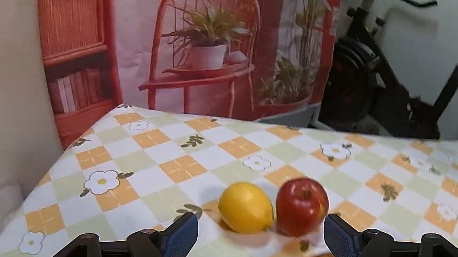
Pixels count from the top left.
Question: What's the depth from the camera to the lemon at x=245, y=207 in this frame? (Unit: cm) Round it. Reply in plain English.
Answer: In this image, the depth of the lemon at x=245, y=207 is roughly 29 cm.

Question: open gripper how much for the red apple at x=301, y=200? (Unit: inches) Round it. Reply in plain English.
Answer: The red apple at x=301, y=200 measures 2 in across.

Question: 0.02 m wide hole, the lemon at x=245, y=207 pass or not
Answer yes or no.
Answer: no

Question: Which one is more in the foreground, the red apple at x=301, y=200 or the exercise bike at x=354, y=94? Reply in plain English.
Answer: The red apple at x=301, y=200 and the exercise bike at x=354, y=94 differ in depth, and the closer of them is the red apple.

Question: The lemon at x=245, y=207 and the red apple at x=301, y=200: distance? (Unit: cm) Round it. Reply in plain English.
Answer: In the real scene, the lemon at x=245, y=207 and the red apple at x=301, y=200 are separated by 6 cm, point to point.

